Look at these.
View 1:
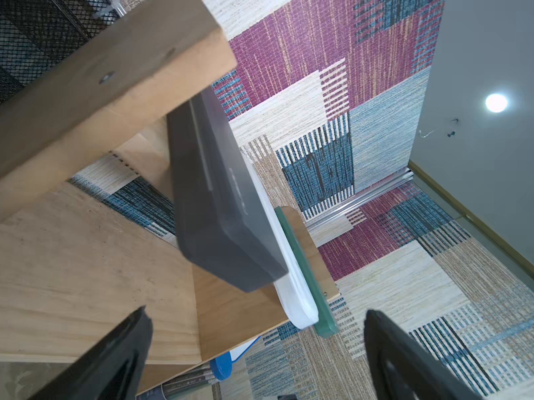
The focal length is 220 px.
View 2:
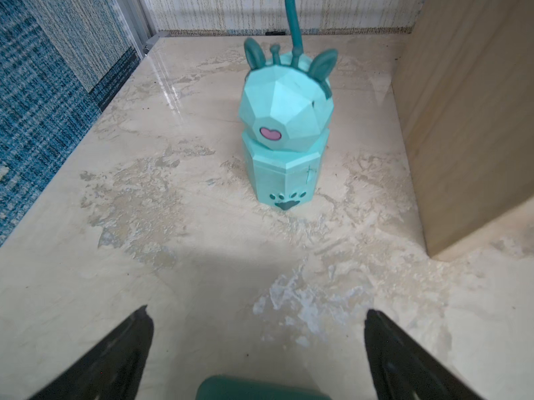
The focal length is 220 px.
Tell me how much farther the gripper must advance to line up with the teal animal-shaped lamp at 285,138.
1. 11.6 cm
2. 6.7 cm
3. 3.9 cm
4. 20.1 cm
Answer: 2
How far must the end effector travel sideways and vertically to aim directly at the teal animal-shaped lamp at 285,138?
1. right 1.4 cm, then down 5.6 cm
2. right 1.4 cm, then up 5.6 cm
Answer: 2
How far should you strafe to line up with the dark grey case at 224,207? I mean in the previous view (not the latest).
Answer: left 1.4 cm
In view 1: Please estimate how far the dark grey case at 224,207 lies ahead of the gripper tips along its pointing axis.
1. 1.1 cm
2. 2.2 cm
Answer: 1
